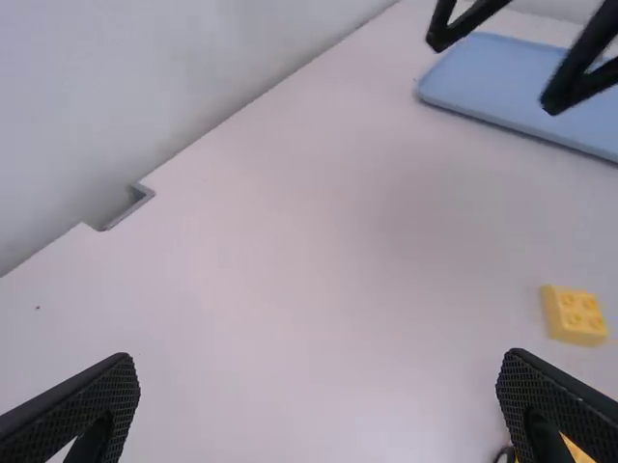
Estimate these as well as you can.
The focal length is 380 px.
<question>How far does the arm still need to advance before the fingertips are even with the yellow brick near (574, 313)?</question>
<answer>roughly 154 millimetres</answer>
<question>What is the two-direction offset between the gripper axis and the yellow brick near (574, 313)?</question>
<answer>right 191 millimetres, down 102 millimetres</answer>
